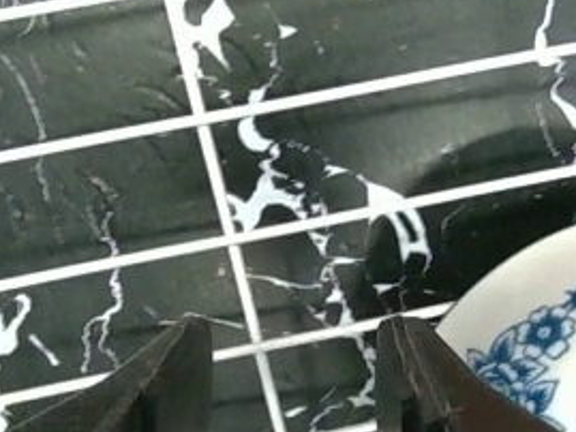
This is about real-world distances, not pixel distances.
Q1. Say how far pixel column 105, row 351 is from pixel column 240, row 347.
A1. The straight-line distance between pixel column 105, row 351 and pixel column 240, row 347 is 0.038 meters.

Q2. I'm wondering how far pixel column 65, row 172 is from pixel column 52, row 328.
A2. A string stretched from pixel column 52, row 328 to pixel column 65, row 172 would measure 0.046 meters.

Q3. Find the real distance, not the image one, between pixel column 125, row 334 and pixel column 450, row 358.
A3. The vector from pixel column 125, row 334 to pixel column 450, row 358 has a length of 0.142 meters.

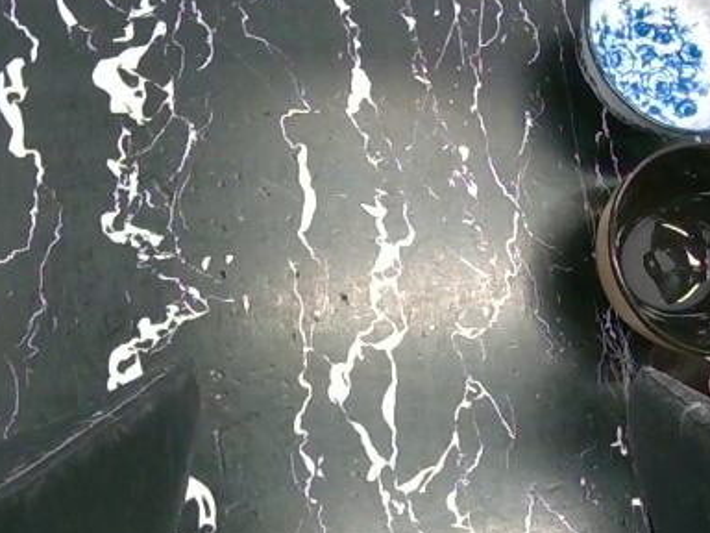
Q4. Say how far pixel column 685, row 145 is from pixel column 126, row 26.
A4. The straight-line distance between pixel column 685, row 145 and pixel column 126, row 26 is 0.300 meters.

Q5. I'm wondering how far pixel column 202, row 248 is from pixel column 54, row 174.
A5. A string stretched from pixel column 54, row 174 to pixel column 202, row 248 would measure 0.081 meters.

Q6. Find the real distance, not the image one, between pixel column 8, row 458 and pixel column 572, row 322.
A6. The vector from pixel column 8, row 458 to pixel column 572, row 322 has a length of 0.347 meters.

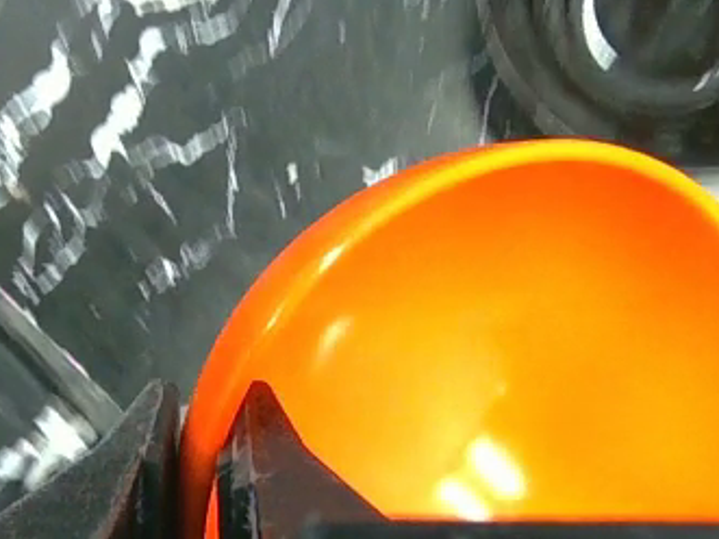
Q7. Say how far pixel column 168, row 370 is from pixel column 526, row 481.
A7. The straight-line distance between pixel column 168, row 370 and pixel column 526, row 481 is 0.170 meters.

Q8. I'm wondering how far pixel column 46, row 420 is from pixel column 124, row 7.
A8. A string stretched from pixel column 124, row 7 to pixel column 46, row 420 would measure 0.166 meters.

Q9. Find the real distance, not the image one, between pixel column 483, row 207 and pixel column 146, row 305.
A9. The vector from pixel column 483, row 207 to pixel column 146, row 305 has a length of 0.196 meters.

